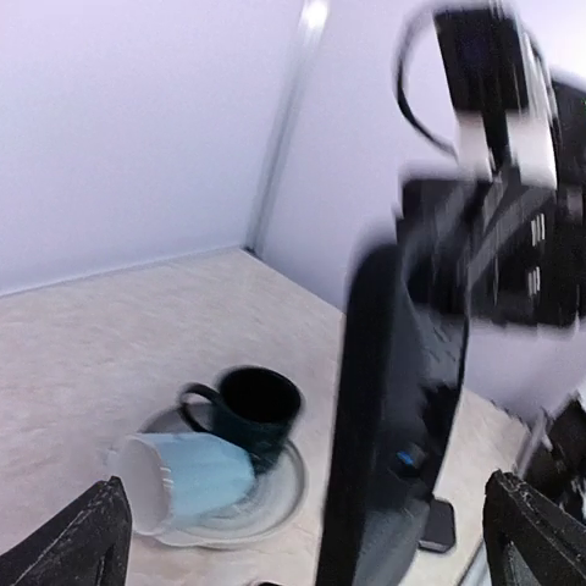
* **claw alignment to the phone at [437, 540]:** Right by 14.7 cm, down by 32.2 cm
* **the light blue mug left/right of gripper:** Left
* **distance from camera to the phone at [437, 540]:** 39.3 cm
